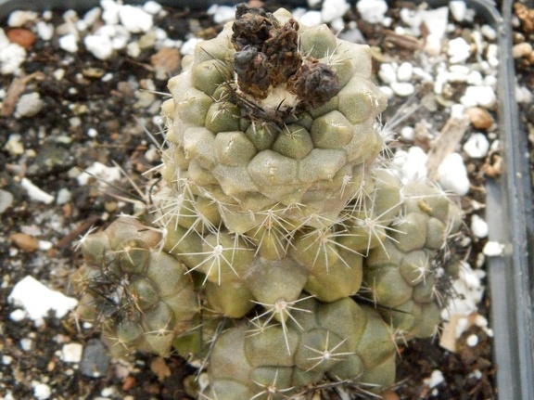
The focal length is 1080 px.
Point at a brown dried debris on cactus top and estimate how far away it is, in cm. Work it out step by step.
Pixel: (277, 59)
Edge pixels: (234, 24), (327, 100)
Size in pixels = √((327 - 234)² + (100 - 24)²) = 120 px
Physical size ≈ 1.3 cm
Distance = focal length · physical size / size in pixels = 1080 · 1.3 / 120 = 11.7 cm
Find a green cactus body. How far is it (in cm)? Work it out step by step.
Pixel: (273, 223)
Edge pixels: (248, 398), (296, 22)
Size in pixels = √((296 - 248)² + (398 - 22)²) = 379 px
Physical size ≈ 5.1 cm
Distance = focal length · physical size / size in pixels = 1080 · 5.1 / 379 = 14.5 cm
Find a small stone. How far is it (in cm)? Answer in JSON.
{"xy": [453, 174], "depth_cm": 18.4}
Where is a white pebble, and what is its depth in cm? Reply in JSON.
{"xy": [40, 300], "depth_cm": 17.3}
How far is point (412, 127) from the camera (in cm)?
19.1
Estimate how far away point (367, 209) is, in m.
0.148
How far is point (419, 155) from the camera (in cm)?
18.6
